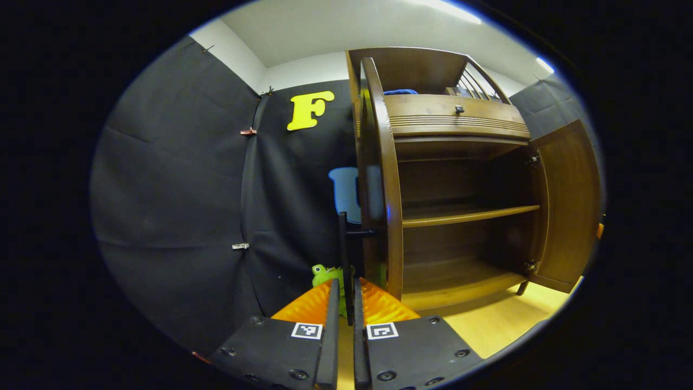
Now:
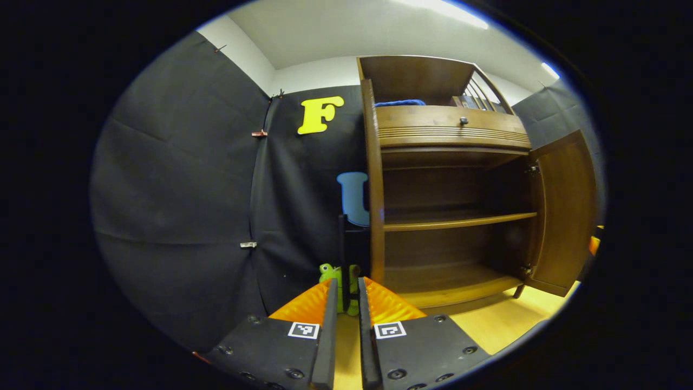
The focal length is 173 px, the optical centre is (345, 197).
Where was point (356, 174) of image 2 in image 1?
[347, 170]
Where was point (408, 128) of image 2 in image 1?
[402, 117]
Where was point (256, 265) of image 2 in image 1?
[250, 267]
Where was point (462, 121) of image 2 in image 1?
[458, 110]
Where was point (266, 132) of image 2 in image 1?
[255, 130]
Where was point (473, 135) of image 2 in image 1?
[469, 124]
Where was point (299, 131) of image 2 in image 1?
[288, 127]
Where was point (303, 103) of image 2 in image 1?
[293, 99]
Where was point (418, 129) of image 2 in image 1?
[412, 118]
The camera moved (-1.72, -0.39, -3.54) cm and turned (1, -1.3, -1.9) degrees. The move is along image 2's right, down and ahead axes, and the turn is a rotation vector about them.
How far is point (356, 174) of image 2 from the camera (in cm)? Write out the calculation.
In image 1: (347, 170)
Lens distortion: small
Without the rotation = (347, 170) rotated by (-1, 1.3, 1.9) degrees = (352, 173)
Parallax in x = 352 − 356 = -4 px, too small to triangulate
Estimated depth ≈ 89.2 cm
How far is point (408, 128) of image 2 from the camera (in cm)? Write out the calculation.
In image 1: (402, 117)
Lens distortion: too large to triangulate
Estimated depth ≈ 42.0 cm
